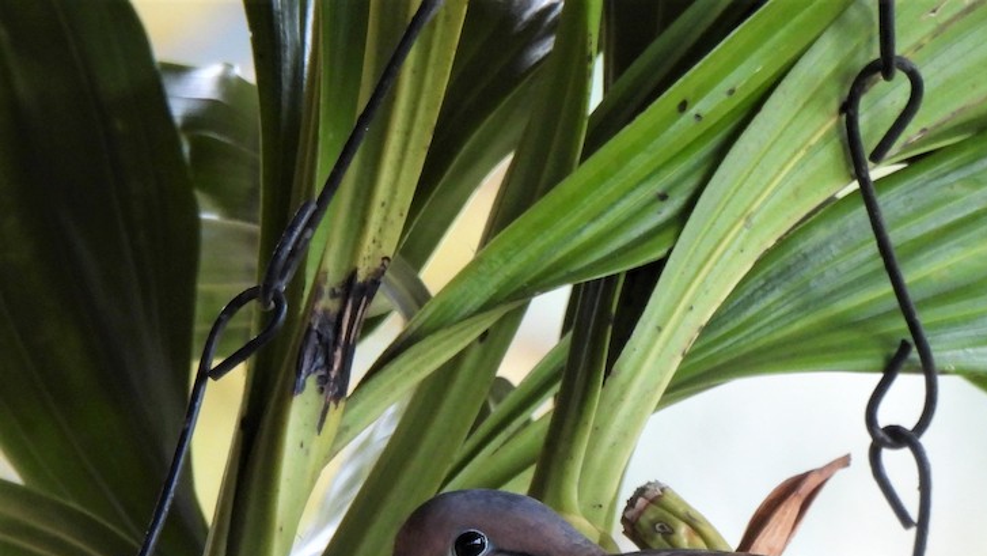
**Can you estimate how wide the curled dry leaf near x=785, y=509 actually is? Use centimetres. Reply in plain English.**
The physical width of the curled dry leaf near x=785, y=509 comes out to 0.9 cm.

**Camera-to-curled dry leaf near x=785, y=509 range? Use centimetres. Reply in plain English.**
Looking through the camera, the curled dry leaf near x=785, y=509 is about 50.5 cm away.

